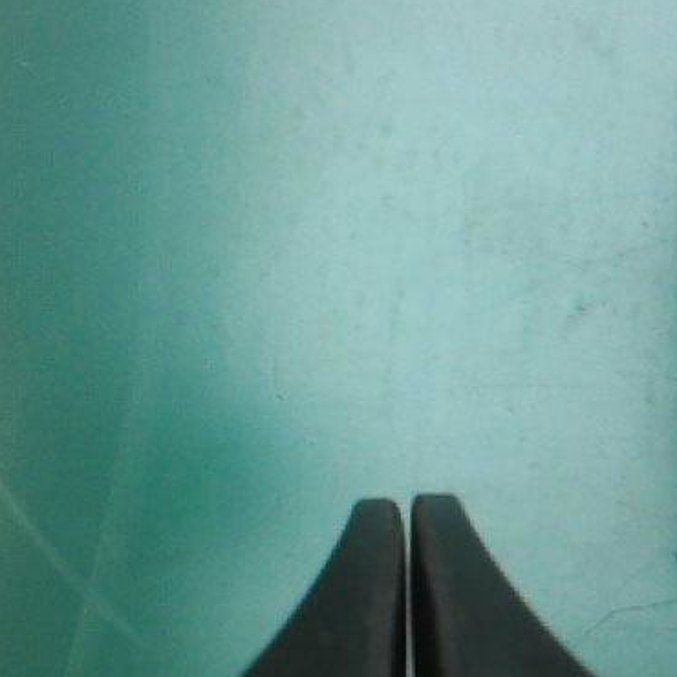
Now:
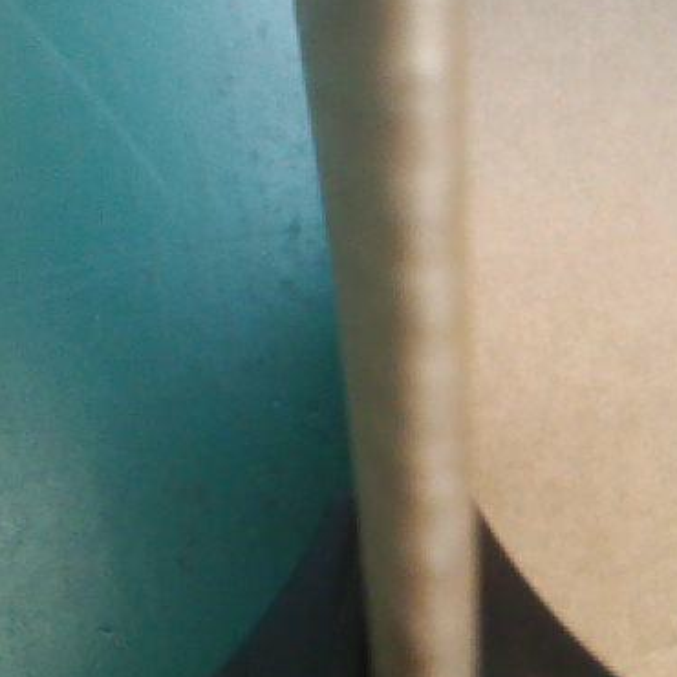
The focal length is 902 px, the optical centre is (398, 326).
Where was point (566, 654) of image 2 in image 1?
on the gripper
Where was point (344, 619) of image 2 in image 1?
on the gripper
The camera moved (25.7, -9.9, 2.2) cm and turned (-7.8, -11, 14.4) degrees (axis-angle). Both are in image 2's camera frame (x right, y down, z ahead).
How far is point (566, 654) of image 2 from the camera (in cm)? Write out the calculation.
In image 1: it moves with the camera, so can't triangulate
Depth ≈ 7.9 cm
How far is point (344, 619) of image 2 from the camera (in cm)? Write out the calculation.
In image 1: it moves with the camera, so can't triangulate
Depth ≈ 8.6 cm
